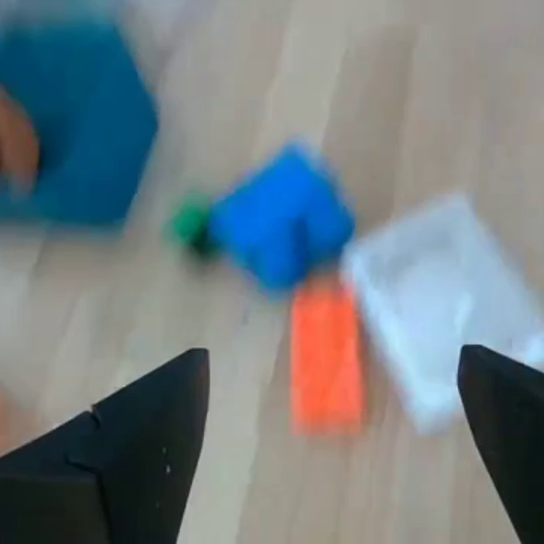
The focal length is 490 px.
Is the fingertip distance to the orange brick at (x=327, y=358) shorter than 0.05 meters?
no
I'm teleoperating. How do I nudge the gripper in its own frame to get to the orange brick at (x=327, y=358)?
0.008 meters to the right, 0.059 meters down, 0.107 meters forward
